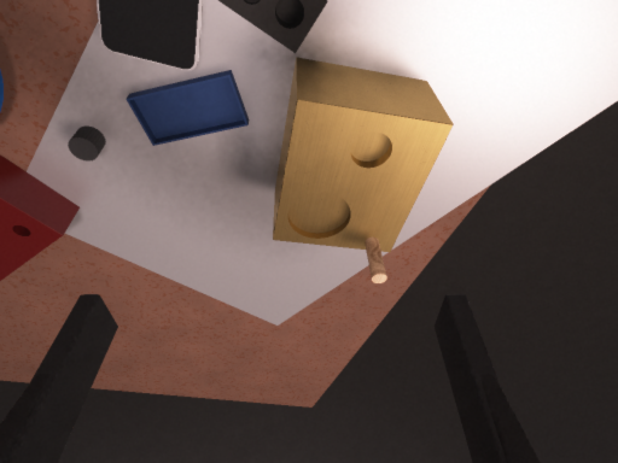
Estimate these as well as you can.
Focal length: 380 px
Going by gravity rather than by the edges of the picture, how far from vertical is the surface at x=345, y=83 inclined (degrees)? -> 0
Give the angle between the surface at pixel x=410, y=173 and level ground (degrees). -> 0
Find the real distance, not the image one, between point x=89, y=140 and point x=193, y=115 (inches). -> 3.7
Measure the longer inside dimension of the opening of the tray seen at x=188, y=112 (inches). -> 3.4
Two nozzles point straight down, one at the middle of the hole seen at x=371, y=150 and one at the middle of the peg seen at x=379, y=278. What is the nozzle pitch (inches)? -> 3.9
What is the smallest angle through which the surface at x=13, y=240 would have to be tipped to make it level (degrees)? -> 1
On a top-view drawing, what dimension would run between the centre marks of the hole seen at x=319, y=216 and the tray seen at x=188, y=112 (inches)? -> 5.1
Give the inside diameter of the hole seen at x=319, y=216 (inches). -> 2.2
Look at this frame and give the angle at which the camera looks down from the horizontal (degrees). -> 45
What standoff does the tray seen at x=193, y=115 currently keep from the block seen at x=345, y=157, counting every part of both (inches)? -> 1.3
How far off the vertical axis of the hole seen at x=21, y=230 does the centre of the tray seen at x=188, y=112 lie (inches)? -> 8.2
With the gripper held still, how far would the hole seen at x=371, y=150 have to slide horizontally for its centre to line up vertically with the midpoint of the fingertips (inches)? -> 3.8
